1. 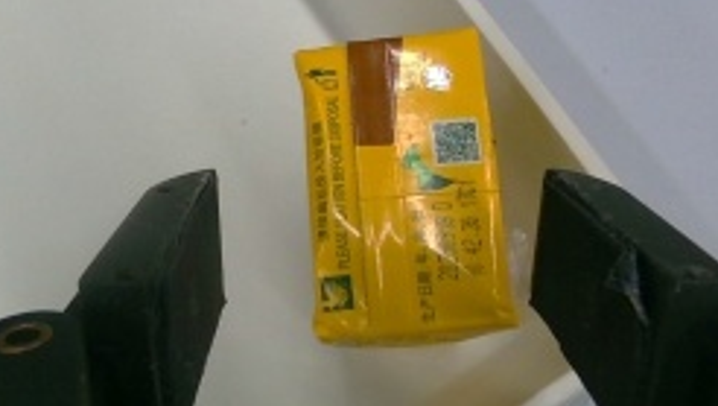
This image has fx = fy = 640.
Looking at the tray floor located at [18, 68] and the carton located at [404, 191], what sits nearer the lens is the carton.
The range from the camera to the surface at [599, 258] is 8.5 cm.
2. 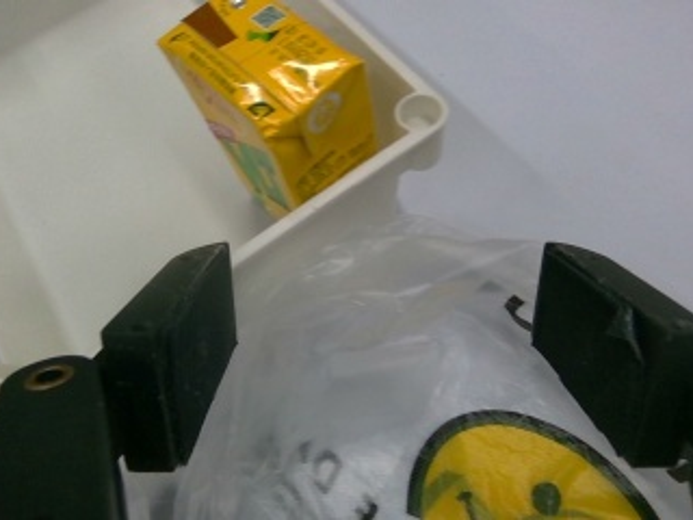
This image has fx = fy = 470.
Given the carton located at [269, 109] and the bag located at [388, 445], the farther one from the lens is the bag.
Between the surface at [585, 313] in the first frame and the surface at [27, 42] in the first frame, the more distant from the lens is the surface at [27, 42] in the first frame.
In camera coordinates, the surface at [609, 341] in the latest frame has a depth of 7.7 cm.
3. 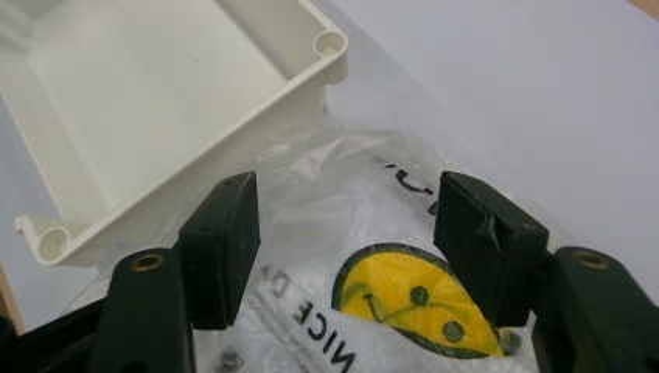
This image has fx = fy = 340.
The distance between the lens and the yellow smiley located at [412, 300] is 20.9 cm.
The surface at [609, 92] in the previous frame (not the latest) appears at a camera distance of 25.5 cm.
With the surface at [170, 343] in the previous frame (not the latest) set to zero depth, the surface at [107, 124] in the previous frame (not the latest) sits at 22.4 cm.
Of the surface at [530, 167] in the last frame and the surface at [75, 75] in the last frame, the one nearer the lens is the surface at [530, 167] in the last frame.
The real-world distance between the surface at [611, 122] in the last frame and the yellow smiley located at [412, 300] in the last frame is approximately 18.4 cm.
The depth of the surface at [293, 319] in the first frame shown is 22.8 cm.
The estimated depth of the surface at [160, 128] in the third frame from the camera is 27.0 cm.
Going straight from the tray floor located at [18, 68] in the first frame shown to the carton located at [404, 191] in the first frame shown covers 20.2 cm.
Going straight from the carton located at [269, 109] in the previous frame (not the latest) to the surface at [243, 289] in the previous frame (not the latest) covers 6.5 cm.
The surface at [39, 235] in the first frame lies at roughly 23.9 cm from the camera.
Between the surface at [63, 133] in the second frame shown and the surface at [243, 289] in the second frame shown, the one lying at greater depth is the surface at [63, 133] in the second frame shown.
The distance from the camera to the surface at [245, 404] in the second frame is 18.9 cm.
